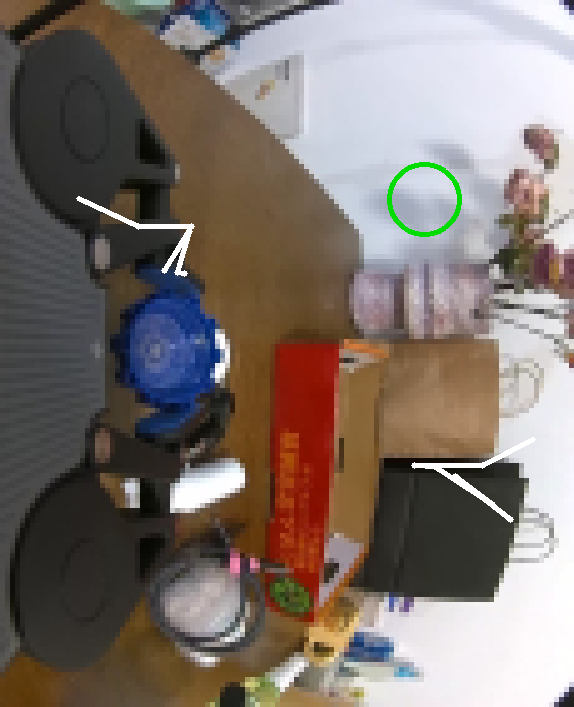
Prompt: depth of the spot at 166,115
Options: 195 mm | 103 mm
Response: 195 mm

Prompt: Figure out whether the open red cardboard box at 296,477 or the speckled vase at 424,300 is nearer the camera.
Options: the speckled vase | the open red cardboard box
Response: the open red cardboard box

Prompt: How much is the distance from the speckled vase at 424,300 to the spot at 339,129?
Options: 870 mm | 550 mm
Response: 550 mm

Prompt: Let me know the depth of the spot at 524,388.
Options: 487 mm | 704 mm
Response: 487 mm

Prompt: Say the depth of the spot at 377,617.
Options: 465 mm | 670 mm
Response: 465 mm

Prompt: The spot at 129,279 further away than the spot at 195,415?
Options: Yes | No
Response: Yes

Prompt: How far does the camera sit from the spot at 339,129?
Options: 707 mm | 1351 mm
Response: 707 mm

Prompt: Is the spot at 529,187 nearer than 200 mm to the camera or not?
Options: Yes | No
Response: No

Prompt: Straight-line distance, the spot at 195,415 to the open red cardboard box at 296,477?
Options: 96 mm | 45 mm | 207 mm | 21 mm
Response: 207 mm

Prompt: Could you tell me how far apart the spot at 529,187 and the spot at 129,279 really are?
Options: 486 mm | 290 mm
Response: 486 mm

